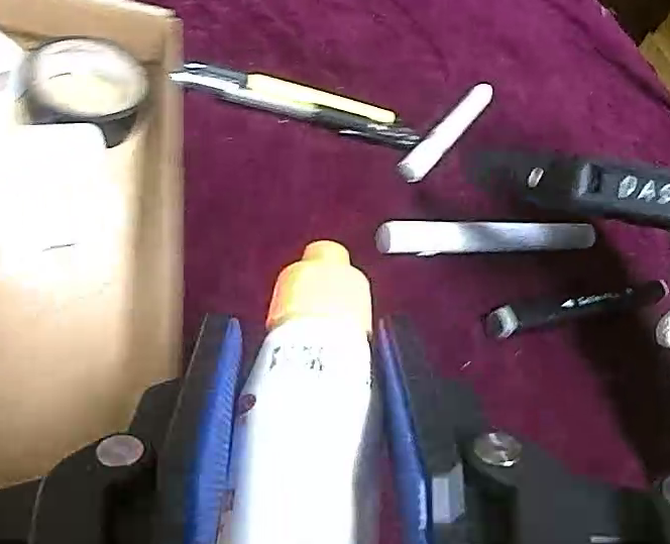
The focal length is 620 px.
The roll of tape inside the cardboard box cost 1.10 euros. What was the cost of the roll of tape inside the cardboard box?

The roll of tape cost 1.10 euros.

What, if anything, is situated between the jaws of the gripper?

A white bottle with an orange cap is between the jaws of the gripper.

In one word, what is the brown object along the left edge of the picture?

Box

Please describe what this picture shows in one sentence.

The picture shows a gripper around a white bottle with an orange cap, with several pens and markers lying on a maroon cloth beside an open cardboard box.

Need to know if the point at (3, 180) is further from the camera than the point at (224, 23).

No.

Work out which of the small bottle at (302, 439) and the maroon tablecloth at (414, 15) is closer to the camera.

The small bottle.

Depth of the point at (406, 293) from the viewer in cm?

About 27.7cm.

